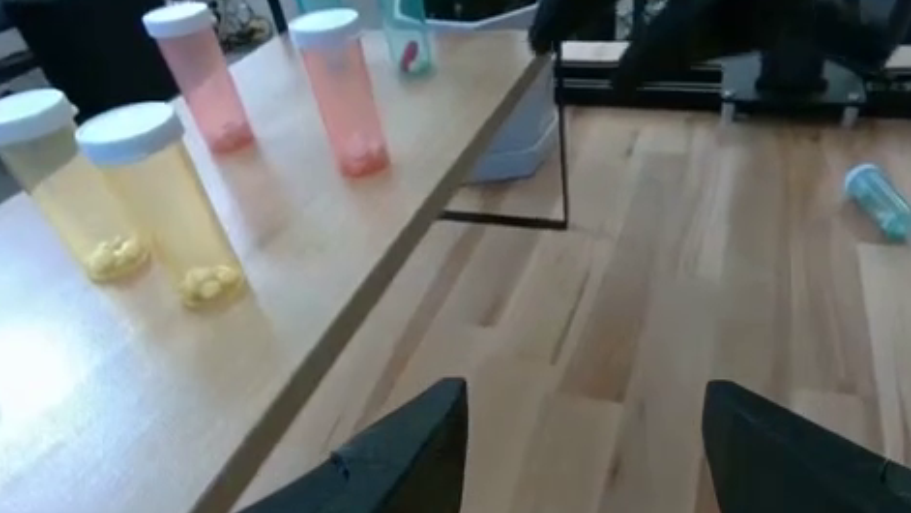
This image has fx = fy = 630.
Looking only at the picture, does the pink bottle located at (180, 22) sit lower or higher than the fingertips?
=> Higher.
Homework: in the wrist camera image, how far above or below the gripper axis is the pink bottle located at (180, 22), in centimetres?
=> 8 cm up.
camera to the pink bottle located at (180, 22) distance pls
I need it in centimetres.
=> Approx. 26 cm.
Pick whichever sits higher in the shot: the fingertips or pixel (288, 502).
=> The fingertips.
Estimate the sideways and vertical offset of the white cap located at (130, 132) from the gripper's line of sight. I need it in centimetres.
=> 12 cm to the left, then 4 cm up.
